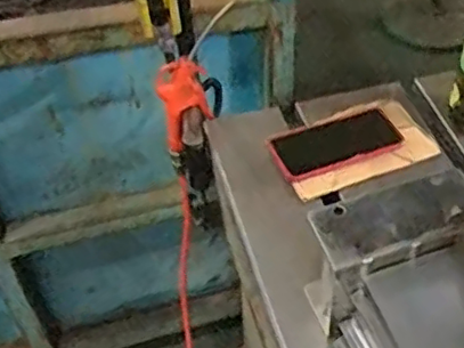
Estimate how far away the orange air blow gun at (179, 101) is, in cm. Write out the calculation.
Endpoints: (162, 66), (180, 152)
Physical size ~ 11.9 cm
Size in the image = sqrt((180 - 162)**2 + (152 - 66)**2) = 88 px
Focal length ~ 690 px
Distance = focal length * physical size / size in the image = 690 * 11.9 / 88 = 93.3 cm
